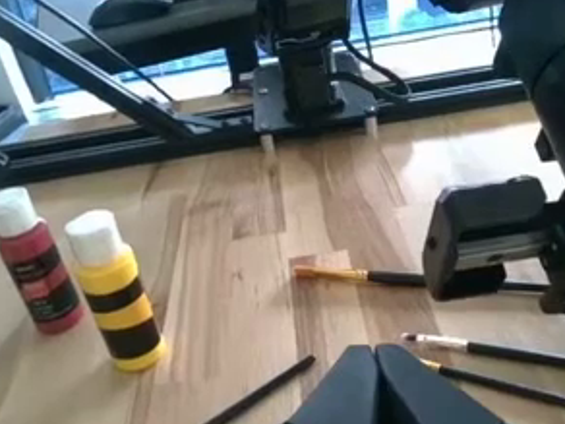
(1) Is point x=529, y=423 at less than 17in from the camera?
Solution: yes
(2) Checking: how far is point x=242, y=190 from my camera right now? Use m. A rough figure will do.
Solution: 0.58m
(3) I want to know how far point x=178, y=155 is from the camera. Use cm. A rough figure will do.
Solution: 66cm
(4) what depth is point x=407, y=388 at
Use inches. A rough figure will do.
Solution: 3in
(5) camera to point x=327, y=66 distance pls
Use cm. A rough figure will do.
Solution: 64cm
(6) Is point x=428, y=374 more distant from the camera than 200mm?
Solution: no
